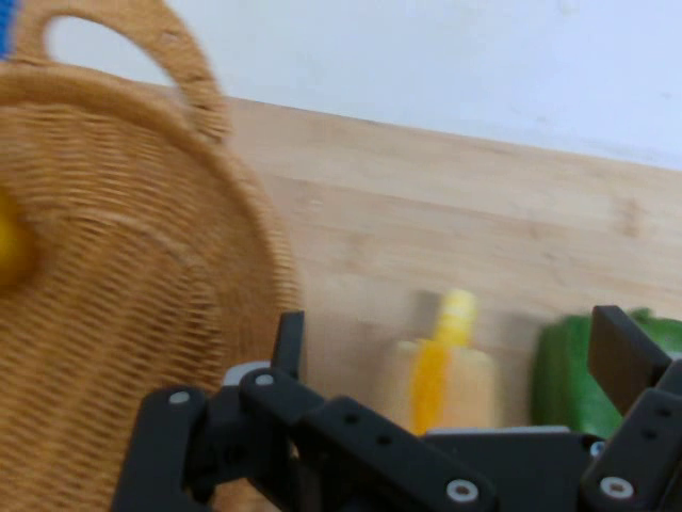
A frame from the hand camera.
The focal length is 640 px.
Input: Compute the depth of the corn @ (444,368) in camera coordinates.
[A] 576 mm [B] 271 mm
Output: [B]
Input: Could you estimate how far the point at (447,84) is from the camera?
[A] 660 mm [B] 387 mm
Output: [B]
Input: Tell me how far it is between the point at (296,200) and the corn @ (444,368).
[A] 135 mm [B] 195 mm [C] 282 mm [D] 93 mm
Output: [A]
Input: depth of the point at (296,200)
[A] 591 mm [B] 356 mm
Output: [B]
Input: Distance, the point at (188,124) to the point at (425,452)?
[A] 125 mm [B] 378 mm [C] 217 mm [D] 72 mm
Output: [C]
Input: Estimate how far from the lens the point at (167,258) is.
[A] 478 mm [B] 334 mm
Output: [B]
Input: Please tell me the depth of the point at (256,60) as seen from the camera.
[A] 220 mm [B] 399 mm
Output: [B]
